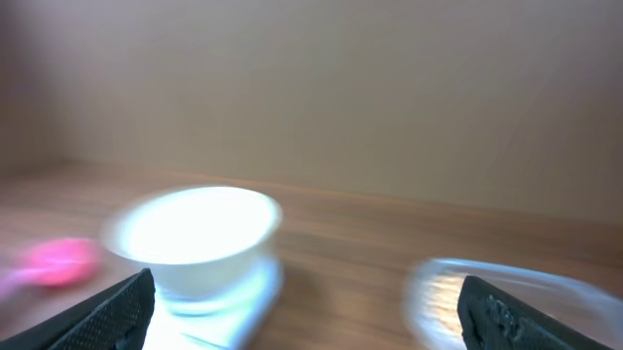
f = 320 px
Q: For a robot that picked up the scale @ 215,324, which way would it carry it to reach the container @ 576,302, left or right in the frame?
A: right
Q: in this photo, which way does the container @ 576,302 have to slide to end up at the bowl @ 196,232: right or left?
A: left
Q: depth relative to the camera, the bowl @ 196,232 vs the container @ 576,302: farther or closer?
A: farther
